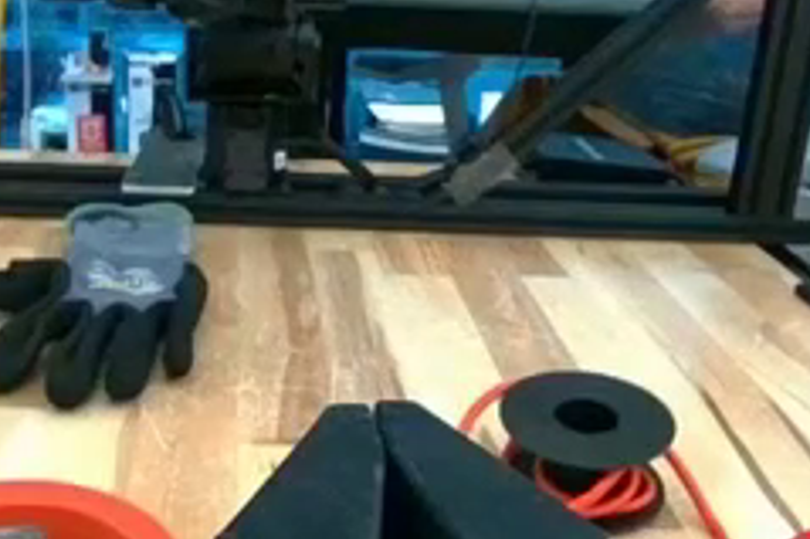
If this photo were cut into a left photo and a right photo, which one, left or right, would the dark glove at pixel [106, 303] mostly fit into? -> left
Suppose you tipped the photo onto its side so its top edge faced right. Which of the dark glove at pixel [106, 303] or the small black round spool at pixel [588, 422] would sit nearer the right edge? -> the dark glove
When the dark glove at pixel [106, 303] and the small black round spool at pixel [588, 422] are slid together sideways, which edge of the small black round spool at pixel [588, 422] makes contact, left or right? -> left
